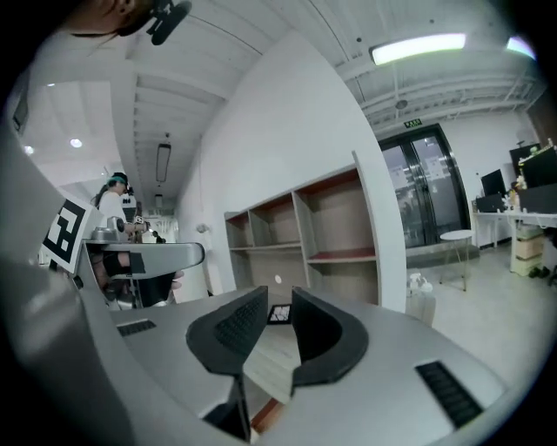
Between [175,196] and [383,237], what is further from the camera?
[175,196]

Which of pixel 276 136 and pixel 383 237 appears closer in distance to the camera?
pixel 383 237

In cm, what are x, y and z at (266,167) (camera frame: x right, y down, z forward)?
(-8.6, -34.3, 80.4)

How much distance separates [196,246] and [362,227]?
0.53m

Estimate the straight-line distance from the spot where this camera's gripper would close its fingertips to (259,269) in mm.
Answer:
841

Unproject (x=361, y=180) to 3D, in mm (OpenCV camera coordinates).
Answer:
(245, -122, 349)

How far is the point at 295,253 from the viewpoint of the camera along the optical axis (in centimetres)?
68.2

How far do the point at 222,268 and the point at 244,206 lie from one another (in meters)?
0.81

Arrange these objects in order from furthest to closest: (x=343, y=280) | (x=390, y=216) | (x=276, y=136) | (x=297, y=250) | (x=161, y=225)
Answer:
1. (x=161, y=225)
2. (x=276, y=136)
3. (x=297, y=250)
4. (x=343, y=280)
5. (x=390, y=216)

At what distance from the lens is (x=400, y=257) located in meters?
0.37

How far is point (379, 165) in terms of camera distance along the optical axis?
0.41 m

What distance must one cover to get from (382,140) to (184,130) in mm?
3965

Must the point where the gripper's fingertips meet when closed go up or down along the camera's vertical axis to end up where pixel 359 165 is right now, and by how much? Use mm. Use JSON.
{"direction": "up", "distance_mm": 222}

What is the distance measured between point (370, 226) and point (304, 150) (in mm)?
478

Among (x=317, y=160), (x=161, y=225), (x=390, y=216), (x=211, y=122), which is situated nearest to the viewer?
(x=390, y=216)

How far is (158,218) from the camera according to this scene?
3.85m

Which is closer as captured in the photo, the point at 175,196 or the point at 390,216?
the point at 390,216

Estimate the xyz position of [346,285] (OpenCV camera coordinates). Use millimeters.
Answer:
(289, 278, 501)

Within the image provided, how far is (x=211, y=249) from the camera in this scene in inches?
59.74

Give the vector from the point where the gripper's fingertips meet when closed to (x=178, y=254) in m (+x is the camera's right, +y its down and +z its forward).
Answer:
(-0.106, -0.015, 0.016)

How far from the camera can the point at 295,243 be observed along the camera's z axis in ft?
1.76

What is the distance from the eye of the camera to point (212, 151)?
1.43 metres

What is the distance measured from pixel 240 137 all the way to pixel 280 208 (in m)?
0.79

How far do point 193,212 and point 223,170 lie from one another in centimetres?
129.6

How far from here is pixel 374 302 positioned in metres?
0.42

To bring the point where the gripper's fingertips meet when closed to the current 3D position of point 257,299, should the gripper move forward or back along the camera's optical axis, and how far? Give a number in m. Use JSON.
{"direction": "back", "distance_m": 0.018}

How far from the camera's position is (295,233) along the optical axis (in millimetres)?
678
